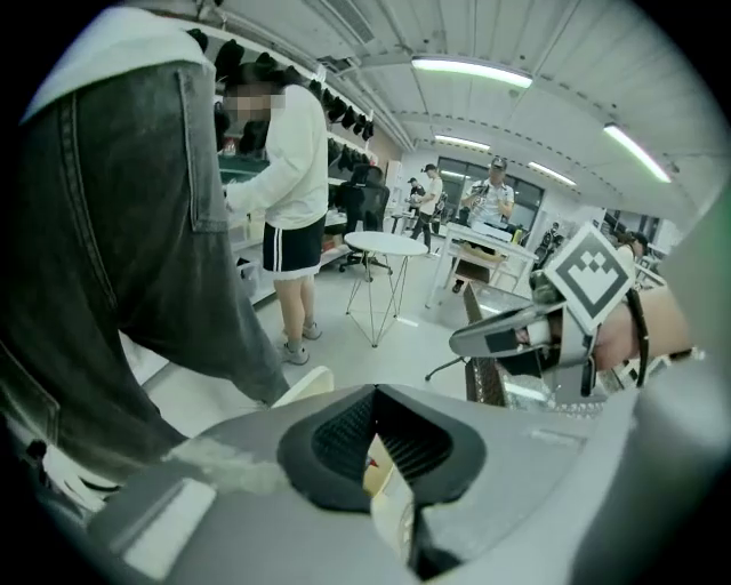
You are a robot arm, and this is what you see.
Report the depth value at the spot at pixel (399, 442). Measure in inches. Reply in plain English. The depth of the spot at pixel (399, 442) is 3.1 in.
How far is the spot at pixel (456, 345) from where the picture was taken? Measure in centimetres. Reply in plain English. The camera sees the spot at pixel (456, 345) at a depth of 17.2 cm.
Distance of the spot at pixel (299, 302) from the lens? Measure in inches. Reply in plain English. The camera sees the spot at pixel (299, 302) at a depth of 32.6 in.
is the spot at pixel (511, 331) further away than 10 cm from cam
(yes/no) Yes.
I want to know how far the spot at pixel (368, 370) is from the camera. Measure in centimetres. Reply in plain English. Relative to the camera, the spot at pixel (368, 370) sits at a depth of 99.9 cm.
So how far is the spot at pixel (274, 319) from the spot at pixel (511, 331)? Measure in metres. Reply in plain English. The distance separating the spot at pixel (274, 319) and the spot at pixel (511, 331) is roughly 1.398 m.
